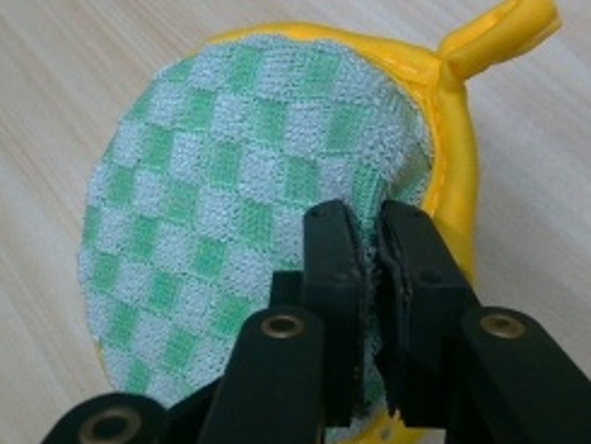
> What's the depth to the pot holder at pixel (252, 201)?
11.4 cm.
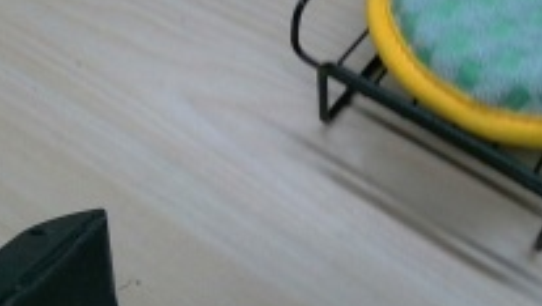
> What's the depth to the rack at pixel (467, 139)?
20.6 cm.
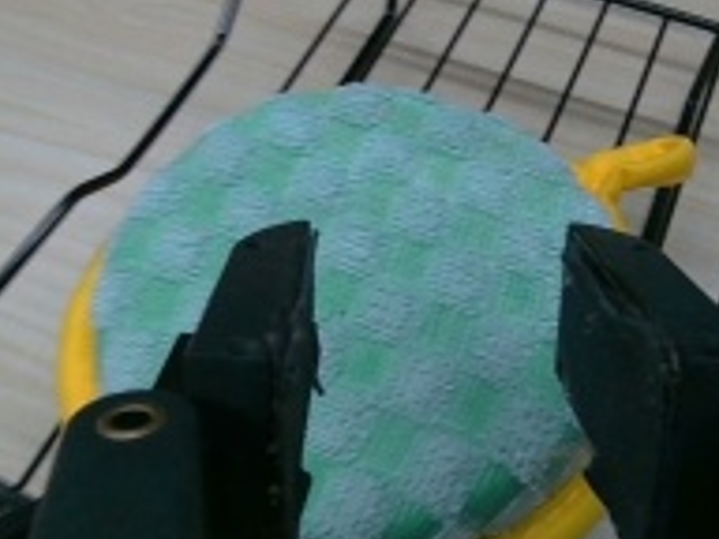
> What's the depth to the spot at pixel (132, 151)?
26.2 cm.
